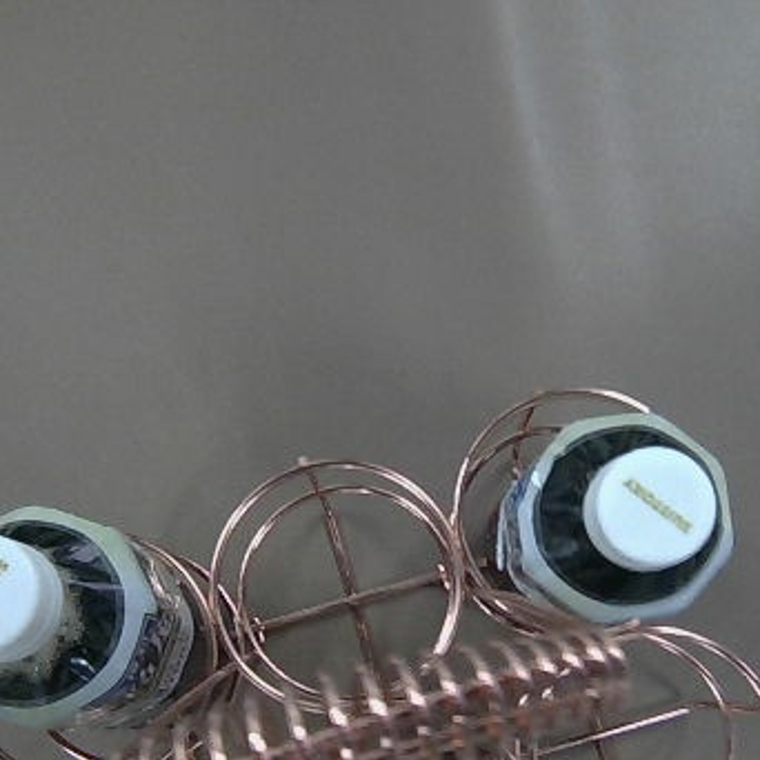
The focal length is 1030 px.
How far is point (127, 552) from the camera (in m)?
0.317
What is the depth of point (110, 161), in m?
0.481
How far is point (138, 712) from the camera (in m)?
0.377
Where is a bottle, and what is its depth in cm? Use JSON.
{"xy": [58, 625], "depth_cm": 28.2}
